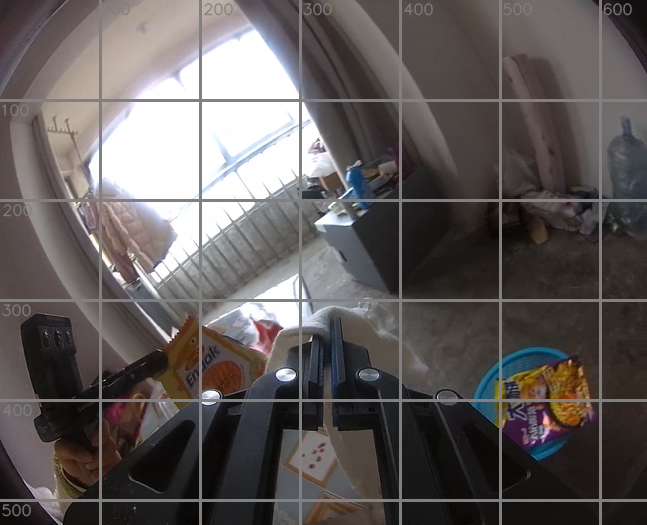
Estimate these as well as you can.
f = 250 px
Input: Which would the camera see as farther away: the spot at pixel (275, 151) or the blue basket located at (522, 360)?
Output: the spot at pixel (275, 151)
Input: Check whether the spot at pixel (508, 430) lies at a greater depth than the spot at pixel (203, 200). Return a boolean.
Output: false
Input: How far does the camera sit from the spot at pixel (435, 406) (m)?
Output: 0.06 m
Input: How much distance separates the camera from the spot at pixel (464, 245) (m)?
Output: 1.12 m
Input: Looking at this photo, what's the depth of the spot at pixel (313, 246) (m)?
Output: 2.29 m
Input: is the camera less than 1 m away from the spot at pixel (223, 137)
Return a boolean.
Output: false
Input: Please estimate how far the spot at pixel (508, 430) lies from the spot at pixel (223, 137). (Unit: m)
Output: 2.75 m
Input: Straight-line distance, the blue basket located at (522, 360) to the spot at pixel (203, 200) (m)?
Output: 2.55 m
